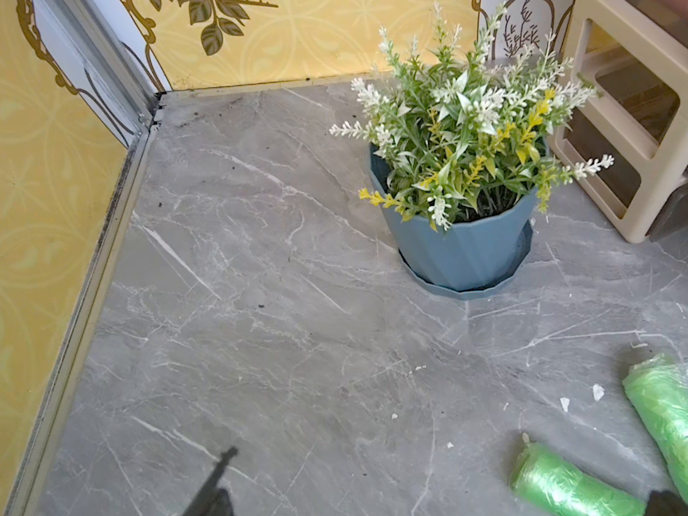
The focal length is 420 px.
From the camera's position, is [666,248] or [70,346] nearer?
[666,248]

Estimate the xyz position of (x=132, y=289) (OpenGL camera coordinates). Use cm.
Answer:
(-20.0, -3.0, -46.6)

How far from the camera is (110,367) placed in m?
0.424

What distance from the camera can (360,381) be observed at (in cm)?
36.2

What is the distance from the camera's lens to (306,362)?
1.253 ft

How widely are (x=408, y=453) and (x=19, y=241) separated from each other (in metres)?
0.413

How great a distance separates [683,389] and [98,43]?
0.694m

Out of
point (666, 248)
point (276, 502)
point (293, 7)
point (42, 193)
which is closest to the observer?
point (276, 502)

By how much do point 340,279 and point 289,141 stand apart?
0.200m

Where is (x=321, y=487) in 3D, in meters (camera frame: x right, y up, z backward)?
(-0.015, -0.164, -0.327)

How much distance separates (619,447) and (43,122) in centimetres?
62.6

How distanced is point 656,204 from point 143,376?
46.8cm

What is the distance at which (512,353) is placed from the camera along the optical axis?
13.45 inches

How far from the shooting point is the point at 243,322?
41.7cm

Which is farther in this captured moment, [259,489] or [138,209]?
[138,209]

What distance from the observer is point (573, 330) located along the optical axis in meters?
0.338

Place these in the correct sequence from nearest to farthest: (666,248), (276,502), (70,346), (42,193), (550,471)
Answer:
(550,471), (276,502), (666,248), (70,346), (42,193)

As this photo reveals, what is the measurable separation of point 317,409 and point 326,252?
0.148m

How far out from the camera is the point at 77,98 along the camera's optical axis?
57.0cm

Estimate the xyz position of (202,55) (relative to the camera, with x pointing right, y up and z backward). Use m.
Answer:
(-0.176, 0.247, -0.611)

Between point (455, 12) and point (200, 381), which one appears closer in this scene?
point (200, 381)

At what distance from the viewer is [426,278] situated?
378mm

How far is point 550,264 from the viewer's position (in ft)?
1.235
